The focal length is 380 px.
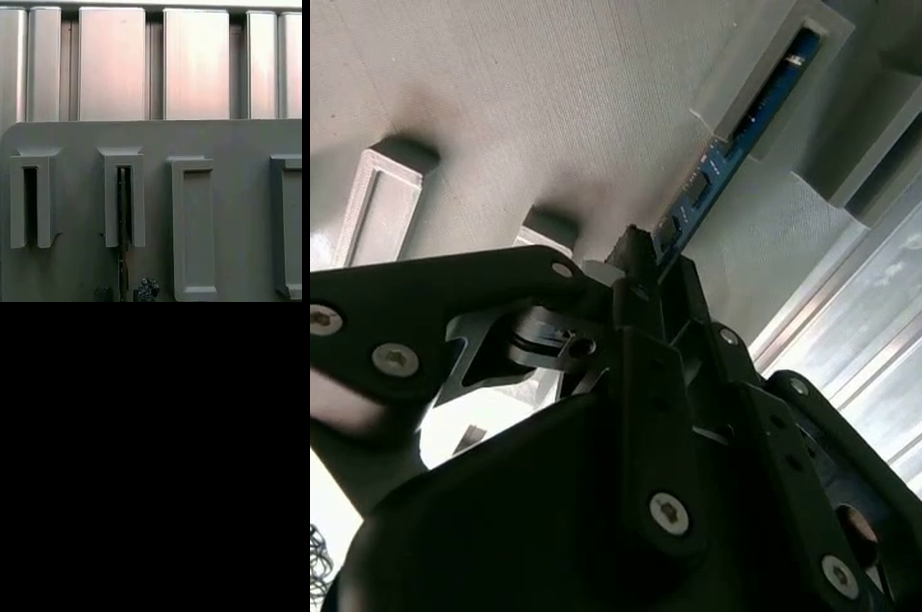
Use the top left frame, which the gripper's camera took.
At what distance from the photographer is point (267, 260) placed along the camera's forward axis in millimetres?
181

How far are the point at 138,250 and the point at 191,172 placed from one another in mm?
41

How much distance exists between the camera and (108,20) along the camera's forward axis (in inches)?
6.83

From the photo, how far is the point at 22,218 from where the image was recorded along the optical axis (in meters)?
0.141

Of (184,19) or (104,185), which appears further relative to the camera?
(184,19)

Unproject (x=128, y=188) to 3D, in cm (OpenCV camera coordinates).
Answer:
(-0.9, 1.5, 15.2)

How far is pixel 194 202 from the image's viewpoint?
16.6cm

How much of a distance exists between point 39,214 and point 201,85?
0.094 metres

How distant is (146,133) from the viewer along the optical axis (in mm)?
171

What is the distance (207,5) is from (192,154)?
0.071 metres

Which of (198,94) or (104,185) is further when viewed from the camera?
(198,94)

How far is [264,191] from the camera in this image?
180mm

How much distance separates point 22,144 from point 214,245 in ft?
0.315

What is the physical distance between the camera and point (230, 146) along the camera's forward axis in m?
0.178

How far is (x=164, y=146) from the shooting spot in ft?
0.566

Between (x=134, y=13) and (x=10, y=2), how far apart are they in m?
0.058

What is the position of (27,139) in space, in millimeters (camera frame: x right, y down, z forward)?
(-55, -5, 163)

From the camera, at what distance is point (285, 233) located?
0.173 m

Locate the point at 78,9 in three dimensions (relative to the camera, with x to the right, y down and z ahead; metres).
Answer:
(-0.034, -0.066, 0.172)

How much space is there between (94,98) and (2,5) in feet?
0.202
